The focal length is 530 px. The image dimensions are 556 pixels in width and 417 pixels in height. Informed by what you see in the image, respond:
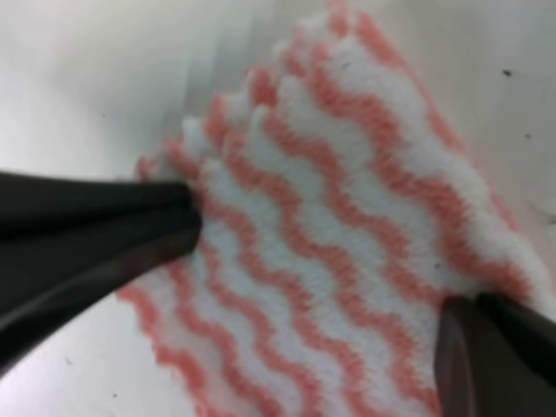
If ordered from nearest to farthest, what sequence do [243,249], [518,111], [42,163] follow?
1. [518,111]
2. [243,249]
3. [42,163]

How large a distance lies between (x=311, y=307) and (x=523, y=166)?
0.192 feet

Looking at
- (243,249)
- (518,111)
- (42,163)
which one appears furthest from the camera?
(42,163)

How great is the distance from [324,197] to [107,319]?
92 mm

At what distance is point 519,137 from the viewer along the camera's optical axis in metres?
0.114

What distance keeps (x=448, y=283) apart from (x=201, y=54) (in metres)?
0.084

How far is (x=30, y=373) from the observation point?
0.201 m

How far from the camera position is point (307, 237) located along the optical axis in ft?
0.429

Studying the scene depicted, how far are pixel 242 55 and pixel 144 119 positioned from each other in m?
0.036

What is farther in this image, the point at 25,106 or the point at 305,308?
the point at 25,106

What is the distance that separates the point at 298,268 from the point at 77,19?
0.095 meters

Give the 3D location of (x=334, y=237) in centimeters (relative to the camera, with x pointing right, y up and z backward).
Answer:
(1.6, -0.3, -12.8)

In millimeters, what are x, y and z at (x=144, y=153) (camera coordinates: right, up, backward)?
(-36, 21, -154)

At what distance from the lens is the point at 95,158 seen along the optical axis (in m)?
0.162

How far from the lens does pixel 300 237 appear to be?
0.432 feet

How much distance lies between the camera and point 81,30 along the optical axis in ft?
0.499

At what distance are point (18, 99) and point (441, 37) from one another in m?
0.128

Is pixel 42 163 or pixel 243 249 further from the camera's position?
pixel 42 163

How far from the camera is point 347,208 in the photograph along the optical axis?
126 millimetres

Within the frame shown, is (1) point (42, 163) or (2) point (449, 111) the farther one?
(1) point (42, 163)

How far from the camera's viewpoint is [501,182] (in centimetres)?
11.7

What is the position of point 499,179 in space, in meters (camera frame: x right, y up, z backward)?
(0.051, 0.010, -0.117)

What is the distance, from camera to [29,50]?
0.161m
